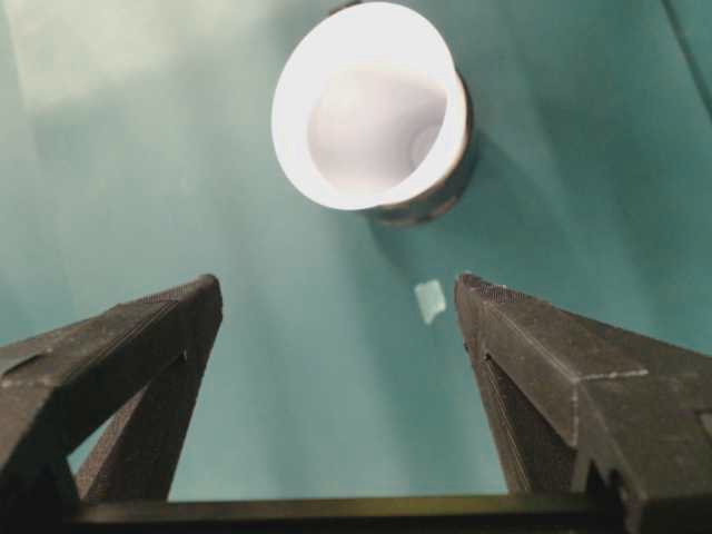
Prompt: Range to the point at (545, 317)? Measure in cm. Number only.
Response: 11

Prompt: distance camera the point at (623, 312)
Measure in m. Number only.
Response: 0.33

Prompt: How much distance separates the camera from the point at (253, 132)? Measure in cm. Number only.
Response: 38

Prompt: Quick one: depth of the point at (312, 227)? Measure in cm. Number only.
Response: 37

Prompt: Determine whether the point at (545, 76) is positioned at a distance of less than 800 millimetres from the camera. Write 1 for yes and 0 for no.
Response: 1

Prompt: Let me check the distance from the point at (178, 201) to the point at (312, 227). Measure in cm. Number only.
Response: 7

